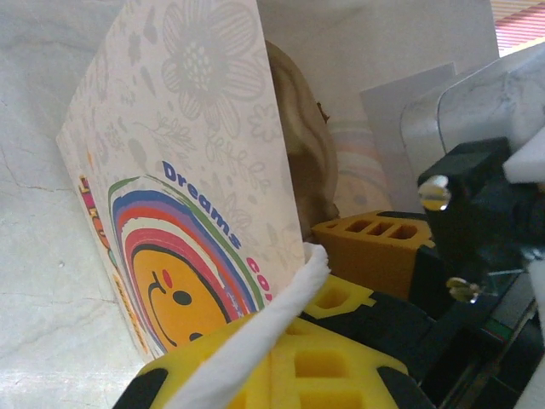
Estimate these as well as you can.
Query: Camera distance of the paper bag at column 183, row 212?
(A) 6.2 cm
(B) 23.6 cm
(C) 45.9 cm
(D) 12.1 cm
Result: D
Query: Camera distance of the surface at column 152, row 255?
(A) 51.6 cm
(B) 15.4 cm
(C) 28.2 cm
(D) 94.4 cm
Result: B
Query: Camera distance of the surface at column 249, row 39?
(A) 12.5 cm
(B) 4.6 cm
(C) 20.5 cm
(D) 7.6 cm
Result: D
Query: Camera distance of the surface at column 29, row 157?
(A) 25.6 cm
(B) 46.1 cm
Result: A
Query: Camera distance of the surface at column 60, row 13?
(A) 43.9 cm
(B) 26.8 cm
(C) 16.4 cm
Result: B
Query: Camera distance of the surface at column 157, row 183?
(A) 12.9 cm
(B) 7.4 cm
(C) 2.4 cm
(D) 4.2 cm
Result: A
